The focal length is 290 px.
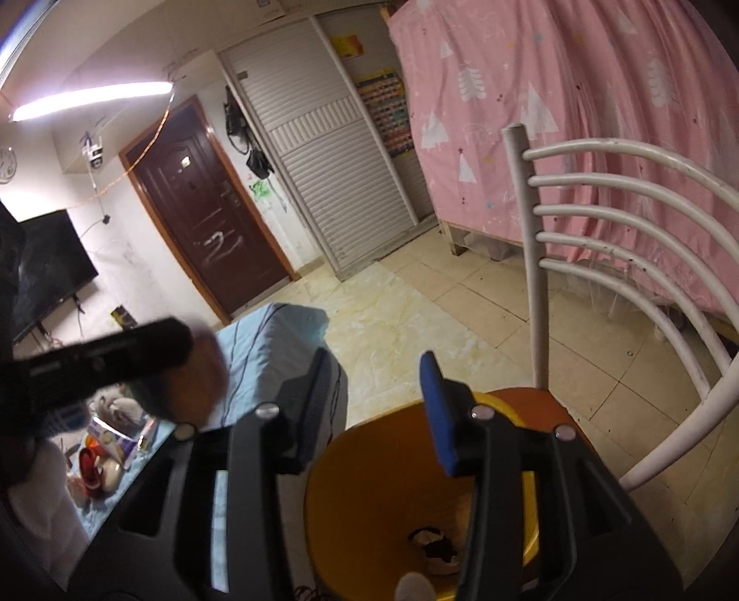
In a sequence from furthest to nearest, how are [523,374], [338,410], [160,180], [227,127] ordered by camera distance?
[160,180]
[227,127]
[523,374]
[338,410]

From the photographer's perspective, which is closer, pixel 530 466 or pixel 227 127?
pixel 530 466

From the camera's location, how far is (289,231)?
8.180 feet

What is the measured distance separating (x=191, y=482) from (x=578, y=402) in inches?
40.33

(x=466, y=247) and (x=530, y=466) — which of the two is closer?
(x=530, y=466)

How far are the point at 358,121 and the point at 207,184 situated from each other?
1.437 meters

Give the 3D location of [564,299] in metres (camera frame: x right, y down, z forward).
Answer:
(0.854, 0.035, 1.072)

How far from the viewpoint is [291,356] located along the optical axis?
328mm

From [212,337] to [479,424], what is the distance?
0.104 m

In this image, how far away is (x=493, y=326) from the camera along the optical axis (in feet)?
3.851

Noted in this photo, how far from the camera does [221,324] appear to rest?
254.3 centimetres

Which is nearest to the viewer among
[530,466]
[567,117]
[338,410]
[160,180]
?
[530,466]

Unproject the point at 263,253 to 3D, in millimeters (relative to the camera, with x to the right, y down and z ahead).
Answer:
(-1031, -354, 2499)

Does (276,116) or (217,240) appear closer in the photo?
(276,116)

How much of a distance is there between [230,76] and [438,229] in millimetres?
1974

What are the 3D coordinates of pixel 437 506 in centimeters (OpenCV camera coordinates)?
(9.3, 31.5, 32.2)

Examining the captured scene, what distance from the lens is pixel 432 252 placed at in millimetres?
1941

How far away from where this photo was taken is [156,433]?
0.772 ft

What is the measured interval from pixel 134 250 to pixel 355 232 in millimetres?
2066

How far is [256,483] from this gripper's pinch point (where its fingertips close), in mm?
84

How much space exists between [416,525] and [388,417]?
213mm

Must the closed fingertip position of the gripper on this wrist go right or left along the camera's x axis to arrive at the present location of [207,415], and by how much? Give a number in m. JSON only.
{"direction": "left", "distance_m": 0.070}

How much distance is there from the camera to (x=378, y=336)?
57.79 inches

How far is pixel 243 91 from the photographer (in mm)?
1420

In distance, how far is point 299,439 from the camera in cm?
7.0

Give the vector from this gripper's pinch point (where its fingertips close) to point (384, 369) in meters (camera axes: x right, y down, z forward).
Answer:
(0.047, 0.316, 1.128)

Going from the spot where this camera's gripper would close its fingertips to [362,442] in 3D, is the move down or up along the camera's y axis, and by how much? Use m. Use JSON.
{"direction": "down", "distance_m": 0.138}
